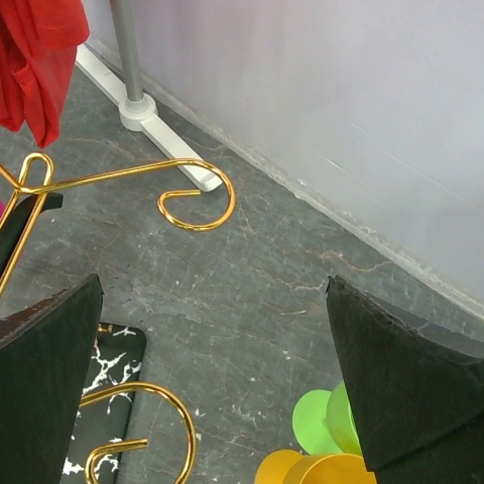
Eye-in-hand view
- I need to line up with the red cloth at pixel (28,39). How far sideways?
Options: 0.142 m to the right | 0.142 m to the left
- 0.142 m to the left
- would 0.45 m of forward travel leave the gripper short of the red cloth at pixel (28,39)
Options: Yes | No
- No
